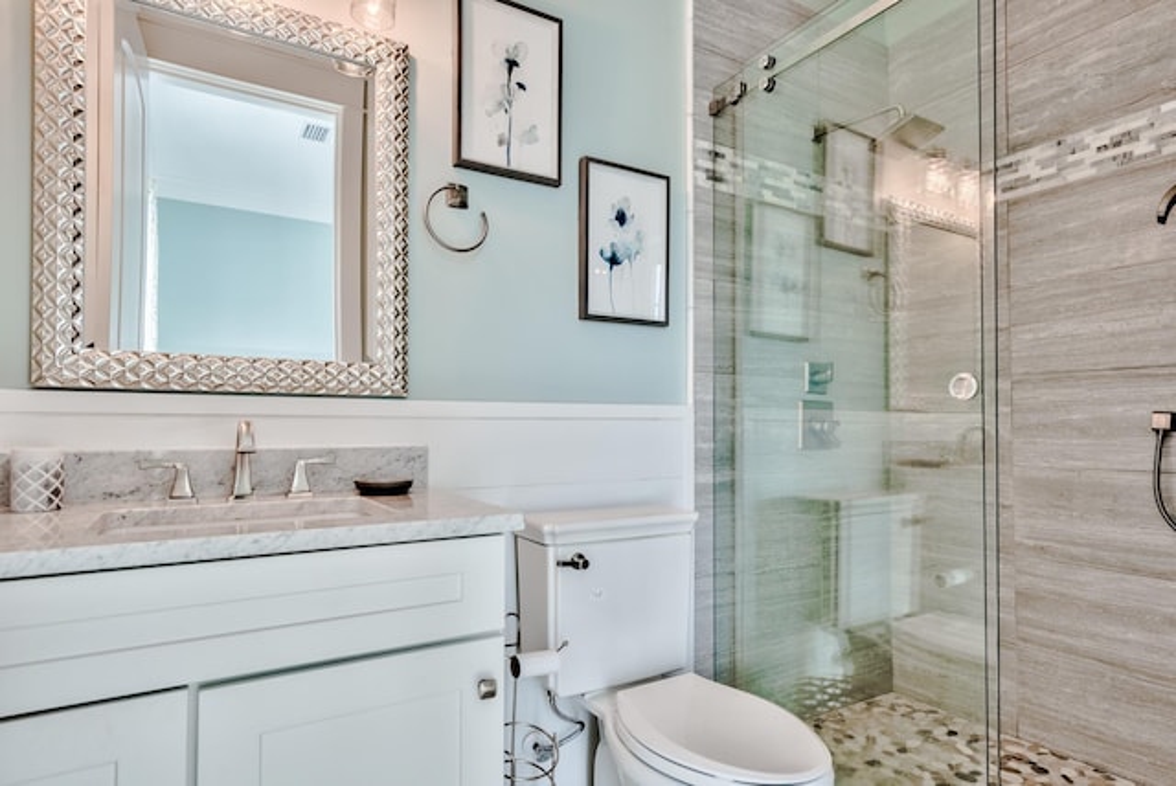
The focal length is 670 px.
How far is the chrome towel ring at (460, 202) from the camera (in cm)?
160.7
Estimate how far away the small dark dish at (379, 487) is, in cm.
137.5
